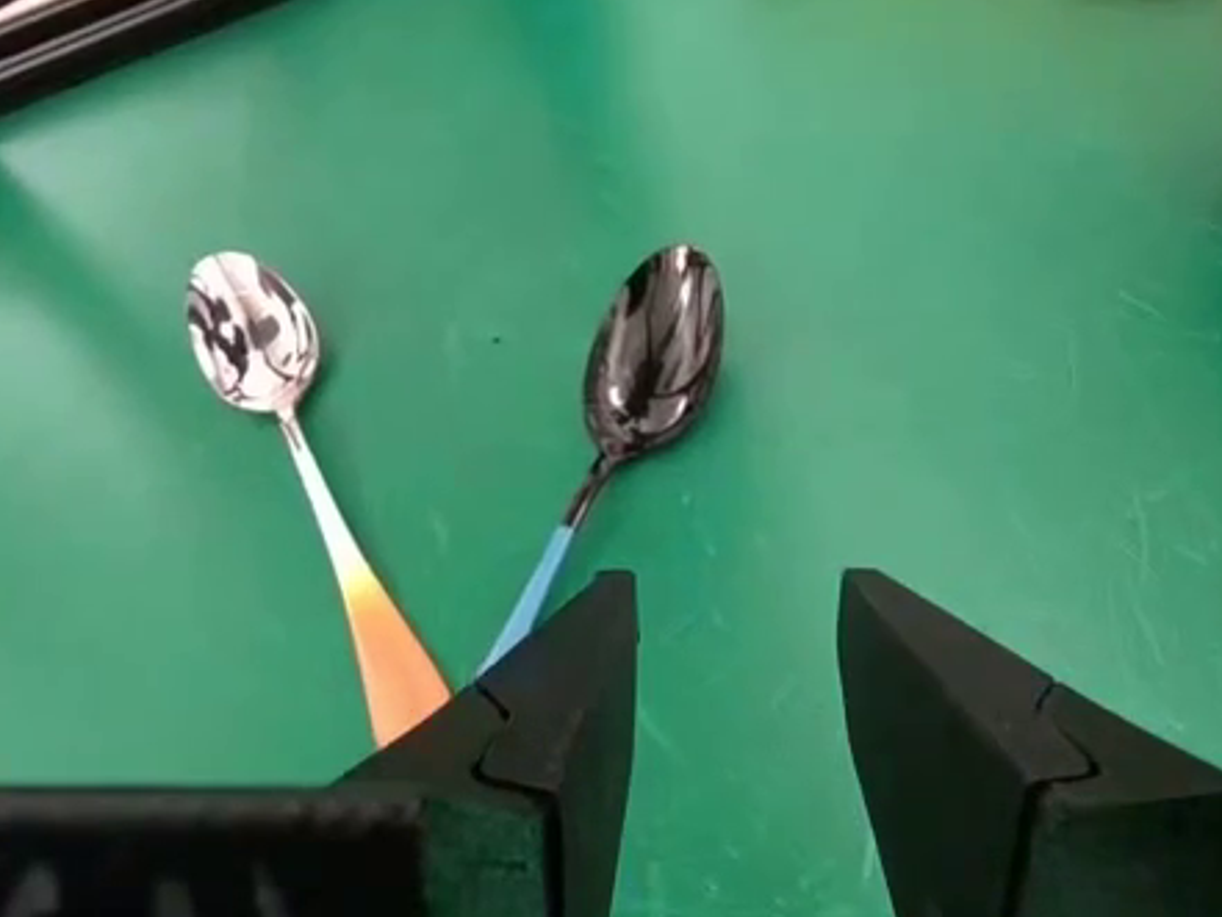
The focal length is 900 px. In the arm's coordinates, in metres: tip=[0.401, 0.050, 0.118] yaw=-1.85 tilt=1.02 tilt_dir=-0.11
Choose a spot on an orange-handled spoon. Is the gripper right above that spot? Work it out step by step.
Orange-handled spoon: at (314, 483)
Where the gripper would land: (828, 850)
Gap right in the image ≈ -0.145 m
Gap up in the image ≈ 0.114 m
Image right, in the arm's axes = (cos(yaw), sin(yaw)) = (cos(-1.85), sin(-1.85)) = (-0.276, -0.961)
Image up, in the arm's axes = (-sin(yaw), cos(yaw)) = (0.961, -0.276)
Move = gap right × image right + gap up × image up = -0.145 × (-0.276, -0.961) + 0.114 × (0.961, -0.276) = (0.150, 0.108) m
Target = tip + move = (0.401, 0.050) + (0.150, 0.108) = (0.551, 0.158) m
Length of the move = √(0.150² + 0.108²) = 0.185 m
Lined up (within 0.02 m)? 0.185 ≥ 0.02, so no
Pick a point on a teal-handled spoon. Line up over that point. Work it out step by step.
Teal-handled spoon: at (624, 400)
Where the gripper would land: (828, 850)
Gap right in the image ≈ -0.040 m
Gap up in the image ≈ 0.117 m
Image right, in the arm's axes = (cos(yaw), sin(yaw)) = (cos(-1.85), sin(-1.85)) = (-0.276, -0.961)
Image up, in the arm's axes = (-sin(yaw), cos(yaw)) = (0.961, -0.276)
Move = gap right × image right + gap up × image up = -0.040 × (-0.276, -0.961) + 0.117 × (0.961, -0.276) = (0.123, 0.006) m
Target = tip + move = (0.401, 0.050) + (0.123, 0.006) = (0.524, 0.056) m
Length of the move = √(0.123² + 0.006²) = 0.123 m
Lined up before moving (within 0.02 m)? 0.123 ≥ 0.02, so no
